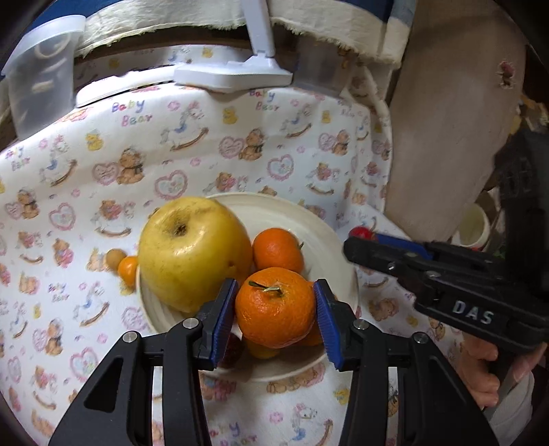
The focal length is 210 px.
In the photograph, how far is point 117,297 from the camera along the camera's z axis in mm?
148

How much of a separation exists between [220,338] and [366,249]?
0.097m

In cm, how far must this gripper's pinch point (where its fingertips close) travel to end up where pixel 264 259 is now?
3.4

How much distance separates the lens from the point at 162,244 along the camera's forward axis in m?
0.116

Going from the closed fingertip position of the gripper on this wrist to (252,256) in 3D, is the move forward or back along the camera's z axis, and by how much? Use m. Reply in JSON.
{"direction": "forward", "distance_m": 0.030}

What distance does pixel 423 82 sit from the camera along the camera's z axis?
0.199 m

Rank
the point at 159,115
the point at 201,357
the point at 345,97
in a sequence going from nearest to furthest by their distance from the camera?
the point at 201,357
the point at 159,115
the point at 345,97

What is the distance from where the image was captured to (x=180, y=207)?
13.5 cm

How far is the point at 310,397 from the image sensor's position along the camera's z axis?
0.122 meters

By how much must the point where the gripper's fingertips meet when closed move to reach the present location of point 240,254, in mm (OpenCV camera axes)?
(-21, -18, 7)

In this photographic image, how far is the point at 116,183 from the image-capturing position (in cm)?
15.7

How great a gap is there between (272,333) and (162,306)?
0.101m

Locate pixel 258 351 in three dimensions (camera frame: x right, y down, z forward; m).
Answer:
(-0.010, 0.082, 0.124)

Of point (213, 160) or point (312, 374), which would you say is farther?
point (213, 160)

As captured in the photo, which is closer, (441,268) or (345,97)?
(441,268)

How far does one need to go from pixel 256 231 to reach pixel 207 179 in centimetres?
7.8

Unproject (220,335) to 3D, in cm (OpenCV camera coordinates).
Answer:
(-2.1, 4.3, 7.6)

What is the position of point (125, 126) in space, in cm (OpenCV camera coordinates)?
(-12.6, -8.7, 13.1)

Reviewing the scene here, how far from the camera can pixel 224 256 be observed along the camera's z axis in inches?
4.94

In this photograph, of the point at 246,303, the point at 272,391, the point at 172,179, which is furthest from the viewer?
the point at 172,179

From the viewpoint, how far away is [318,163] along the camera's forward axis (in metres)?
0.264

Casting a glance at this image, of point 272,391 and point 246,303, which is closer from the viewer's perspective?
point 246,303

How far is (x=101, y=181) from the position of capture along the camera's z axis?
146 mm

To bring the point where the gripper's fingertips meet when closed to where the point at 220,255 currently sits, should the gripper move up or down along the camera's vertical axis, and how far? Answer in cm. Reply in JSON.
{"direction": "up", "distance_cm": 1.9}

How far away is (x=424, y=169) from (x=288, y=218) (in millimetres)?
232

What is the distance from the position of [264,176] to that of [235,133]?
0.068m

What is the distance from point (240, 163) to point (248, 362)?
0.194 m
